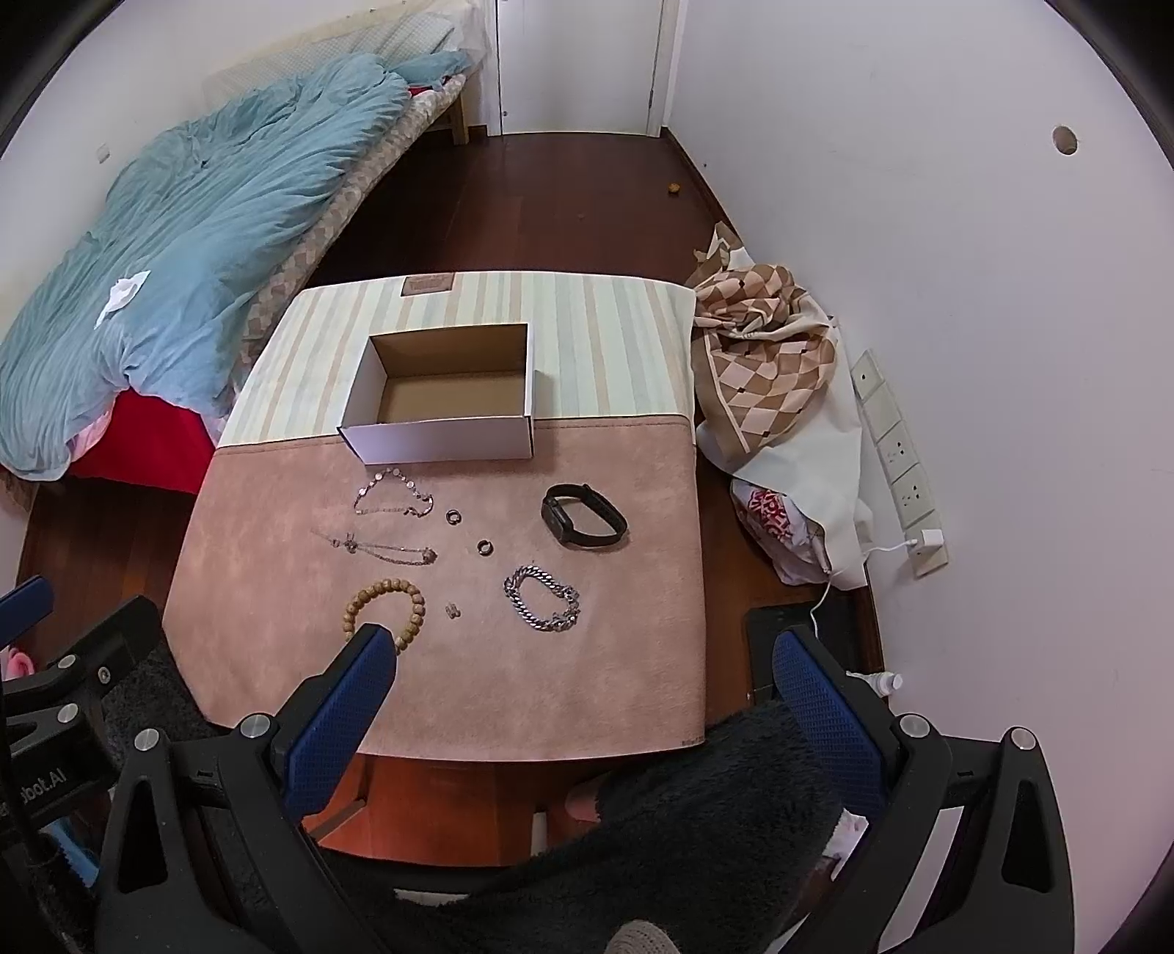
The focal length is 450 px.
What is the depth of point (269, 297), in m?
0.577
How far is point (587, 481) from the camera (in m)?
0.433
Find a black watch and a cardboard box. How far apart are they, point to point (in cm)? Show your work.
Black watch: pixel (556, 518), depth ≈ 38.3 cm
Cardboard box: pixel (430, 392), depth ≈ 46.9 cm
Difference in the image plane ≈ 19.8 cm
Depth difference = 46.9 - 38.3 = 8.6 cm
Distance = √(difference in the image plane² + depth difference²) = √(19.8² + 8.6²) = 21.6 cm
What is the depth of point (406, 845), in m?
0.591
